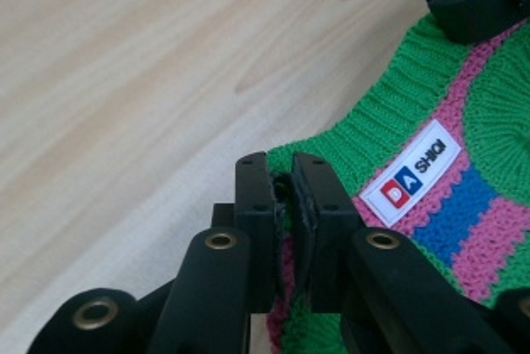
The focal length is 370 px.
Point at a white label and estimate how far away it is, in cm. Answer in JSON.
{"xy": [398, 188], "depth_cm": 10.9}
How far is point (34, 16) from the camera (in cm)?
18.6
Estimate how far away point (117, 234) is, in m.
0.136
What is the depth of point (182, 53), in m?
0.172
